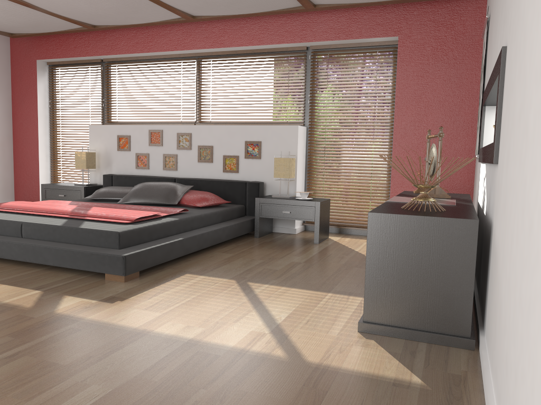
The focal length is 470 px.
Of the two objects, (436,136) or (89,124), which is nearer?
(436,136)

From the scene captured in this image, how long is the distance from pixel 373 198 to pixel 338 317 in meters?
2.79

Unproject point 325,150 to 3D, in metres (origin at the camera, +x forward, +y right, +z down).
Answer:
(5.29, 0.62, -0.59)

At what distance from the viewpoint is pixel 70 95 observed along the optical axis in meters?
6.66

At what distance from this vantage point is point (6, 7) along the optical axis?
4.96 metres

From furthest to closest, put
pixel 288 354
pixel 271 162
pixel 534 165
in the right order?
pixel 271 162 → pixel 288 354 → pixel 534 165

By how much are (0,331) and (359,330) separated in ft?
5.70

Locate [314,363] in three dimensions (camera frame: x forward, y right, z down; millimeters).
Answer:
(1982, 184, 683)

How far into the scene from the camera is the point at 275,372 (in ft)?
6.22

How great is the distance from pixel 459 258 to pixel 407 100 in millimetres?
2945

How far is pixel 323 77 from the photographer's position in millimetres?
5234

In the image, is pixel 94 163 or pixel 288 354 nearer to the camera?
pixel 288 354

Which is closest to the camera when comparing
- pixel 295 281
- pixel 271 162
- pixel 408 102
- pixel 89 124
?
pixel 295 281

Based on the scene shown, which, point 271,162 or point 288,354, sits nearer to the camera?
point 288,354

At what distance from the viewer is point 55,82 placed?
667 centimetres

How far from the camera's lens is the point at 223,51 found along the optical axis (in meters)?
5.64

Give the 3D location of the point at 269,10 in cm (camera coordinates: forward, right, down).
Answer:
(487, -1, -200)

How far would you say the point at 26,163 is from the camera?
6763mm

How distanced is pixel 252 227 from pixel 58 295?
2457 millimetres

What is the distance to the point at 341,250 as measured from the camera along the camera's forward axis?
4.37 m

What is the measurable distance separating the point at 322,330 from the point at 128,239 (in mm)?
1659

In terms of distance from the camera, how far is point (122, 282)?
3122mm

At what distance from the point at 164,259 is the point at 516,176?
2.63 m
